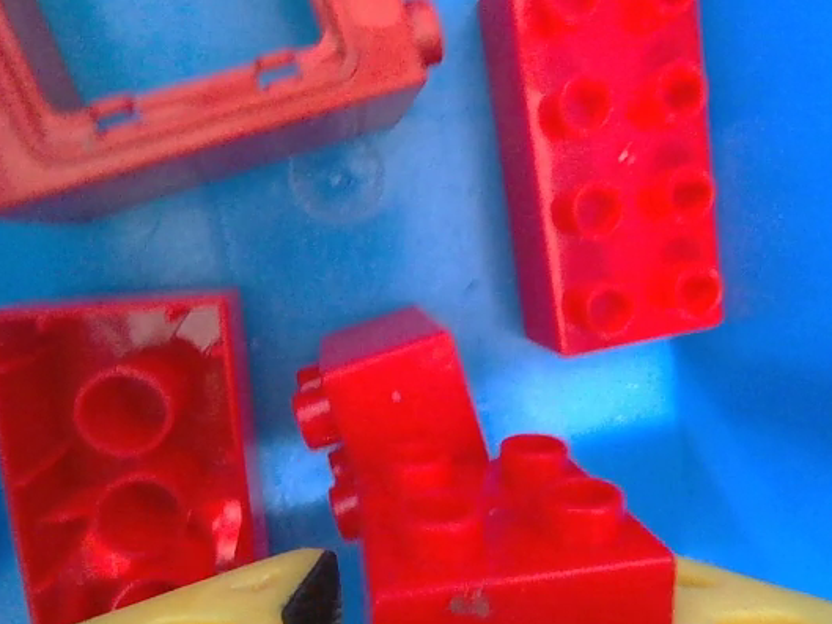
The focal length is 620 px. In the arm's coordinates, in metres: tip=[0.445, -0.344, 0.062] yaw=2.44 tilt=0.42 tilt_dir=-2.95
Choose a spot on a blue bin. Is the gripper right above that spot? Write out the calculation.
Blue bin: at (796, 444)
Where the gripper would land: (472, 581)
Offset right in the picture: about 0.052 m
Offset up in the picture: about 0.019 m
Picture right, in the arm's axes = (cos(yaw), sin(yaw)) = (cos(2.44), sin(2.44)) = (-0.764, 0.645)
Picture up, in the arm's axes = (-sin(yaw), cos(yaw)) = (-0.645, -0.764)
Move = offset right * picture right + offset up * picture up = 0.052 * (-0.764, 0.645) + 0.019 * (-0.645, -0.764) = (-0.052, 0.019) m
Target = tip + move = (0.445, -0.344) + (-0.052, 0.019) = (0.393, -0.325) m
Distance to move = sqrt((-0.052)^2 + 0.019^2) = 0.055 m
Lined up (within 0.02 m)? 0.055 >= 0.02, so no
